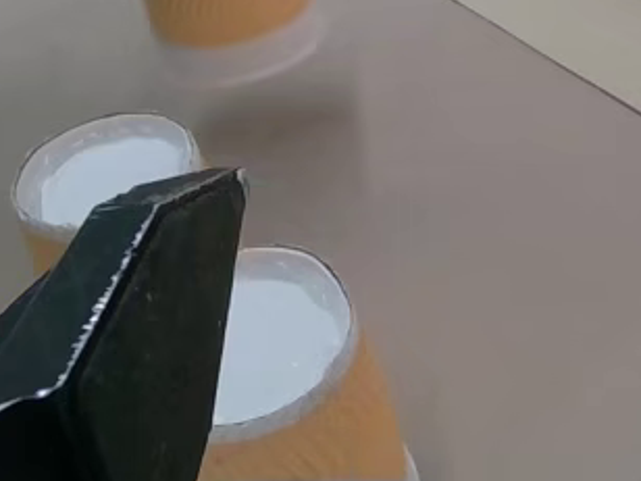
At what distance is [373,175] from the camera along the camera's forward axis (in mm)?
358

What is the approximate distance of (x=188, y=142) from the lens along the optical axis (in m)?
0.258

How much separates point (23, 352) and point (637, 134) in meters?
0.337

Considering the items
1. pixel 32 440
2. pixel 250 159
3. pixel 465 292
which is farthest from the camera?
pixel 250 159

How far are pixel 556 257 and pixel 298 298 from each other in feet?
0.468

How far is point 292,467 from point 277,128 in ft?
0.739

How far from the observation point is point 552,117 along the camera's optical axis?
1.219ft

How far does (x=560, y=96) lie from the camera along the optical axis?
381 mm

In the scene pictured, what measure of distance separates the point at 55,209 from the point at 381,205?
140mm

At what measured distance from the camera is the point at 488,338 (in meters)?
0.287

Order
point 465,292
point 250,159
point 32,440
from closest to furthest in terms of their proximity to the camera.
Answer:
point 32,440 < point 465,292 < point 250,159

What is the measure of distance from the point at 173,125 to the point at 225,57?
0.339ft

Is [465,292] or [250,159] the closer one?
[465,292]

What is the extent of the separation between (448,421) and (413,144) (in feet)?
0.478

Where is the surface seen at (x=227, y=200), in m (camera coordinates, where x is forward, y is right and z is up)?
(0.097, -0.010, 0.005)

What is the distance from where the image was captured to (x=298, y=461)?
0.625 feet

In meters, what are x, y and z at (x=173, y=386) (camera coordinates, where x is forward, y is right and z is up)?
(0.079, -0.013, -0.013)

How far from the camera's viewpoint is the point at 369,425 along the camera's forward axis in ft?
0.677

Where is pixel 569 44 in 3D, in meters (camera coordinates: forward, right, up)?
(0.412, 0.130, 0.103)

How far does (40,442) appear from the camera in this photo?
63 mm

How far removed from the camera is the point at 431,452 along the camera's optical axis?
25.9cm

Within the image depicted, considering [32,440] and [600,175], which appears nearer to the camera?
[32,440]

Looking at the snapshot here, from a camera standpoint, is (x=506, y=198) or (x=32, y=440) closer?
(x=32, y=440)
